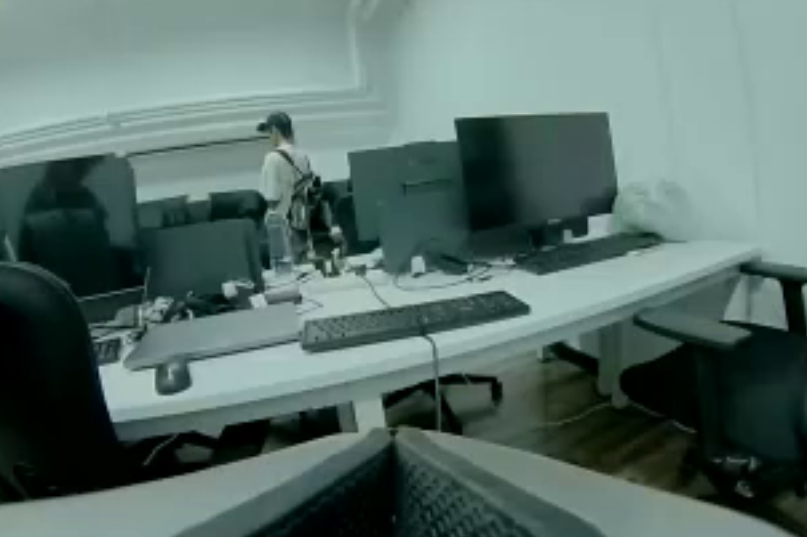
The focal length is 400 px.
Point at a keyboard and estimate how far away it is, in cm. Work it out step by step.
Position in the image: (415, 316)
Endpoints: (299, 337), (524, 302)
Size in pixels = √((524 − 299)² + (337 − 302)²) = 228 px
True size ≈ 45.0 cm
Distance from the camera = focal length × true size / size in pixels = 400 × 45.0 / 228 = 78.9 cm
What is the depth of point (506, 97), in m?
2.296
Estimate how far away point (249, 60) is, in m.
3.441
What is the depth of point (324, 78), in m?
3.699
